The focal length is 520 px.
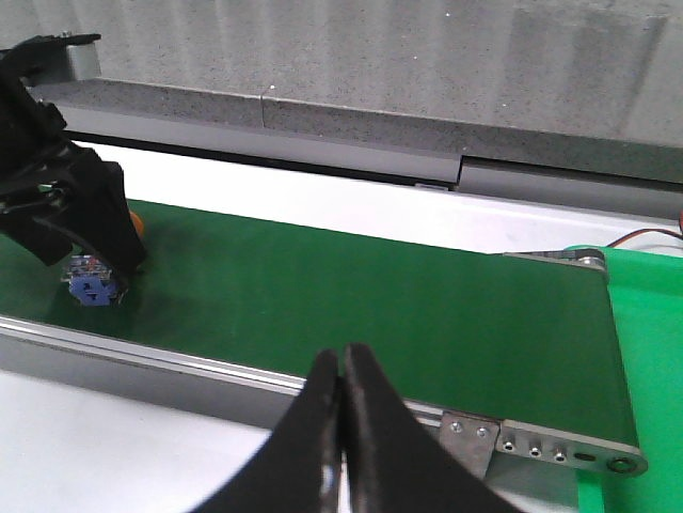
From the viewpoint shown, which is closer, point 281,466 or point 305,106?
point 281,466

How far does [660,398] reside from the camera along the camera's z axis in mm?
402

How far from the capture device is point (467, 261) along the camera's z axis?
417 millimetres

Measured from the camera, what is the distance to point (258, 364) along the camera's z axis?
34.5 cm

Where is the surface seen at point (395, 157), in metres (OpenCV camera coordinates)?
(0.067, -0.101, 0.615)

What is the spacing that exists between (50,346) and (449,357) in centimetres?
28.0

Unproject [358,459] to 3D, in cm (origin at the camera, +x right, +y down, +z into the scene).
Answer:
(0.3, 3.3, 8.1)

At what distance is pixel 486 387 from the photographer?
1.084ft

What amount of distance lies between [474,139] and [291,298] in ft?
0.943

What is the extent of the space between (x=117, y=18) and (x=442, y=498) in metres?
0.890

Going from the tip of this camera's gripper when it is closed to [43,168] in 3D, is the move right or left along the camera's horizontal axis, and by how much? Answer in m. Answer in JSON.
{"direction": "left", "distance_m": 0.181}

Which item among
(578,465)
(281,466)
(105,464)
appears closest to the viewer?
(281,466)

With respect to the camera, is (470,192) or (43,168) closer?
(43,168)

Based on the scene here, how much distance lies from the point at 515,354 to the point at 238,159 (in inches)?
17.32

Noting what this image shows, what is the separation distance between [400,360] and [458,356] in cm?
3.9

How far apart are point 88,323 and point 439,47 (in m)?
0.558

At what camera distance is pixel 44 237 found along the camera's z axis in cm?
36.8

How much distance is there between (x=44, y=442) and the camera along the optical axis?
0.380 metres

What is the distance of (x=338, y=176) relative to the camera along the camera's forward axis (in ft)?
2.129

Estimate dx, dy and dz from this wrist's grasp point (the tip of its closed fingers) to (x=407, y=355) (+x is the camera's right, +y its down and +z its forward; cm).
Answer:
(4.3, 4.2, 23.2)

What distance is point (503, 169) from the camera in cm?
59.2

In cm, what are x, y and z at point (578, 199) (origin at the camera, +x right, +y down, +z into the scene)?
(26.9, -5.0, 59.1)

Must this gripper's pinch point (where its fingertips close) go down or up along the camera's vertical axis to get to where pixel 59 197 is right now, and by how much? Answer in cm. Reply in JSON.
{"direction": "up", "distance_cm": 6.1}

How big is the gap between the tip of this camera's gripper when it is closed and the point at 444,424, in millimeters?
232

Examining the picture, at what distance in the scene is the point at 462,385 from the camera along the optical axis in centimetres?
33.1

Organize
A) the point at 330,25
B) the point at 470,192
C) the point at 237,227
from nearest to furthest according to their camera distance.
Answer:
1. the point at 237,227
2. the point at 470,192
3. the point at 330,25

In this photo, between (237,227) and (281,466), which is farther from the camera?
(237,227)
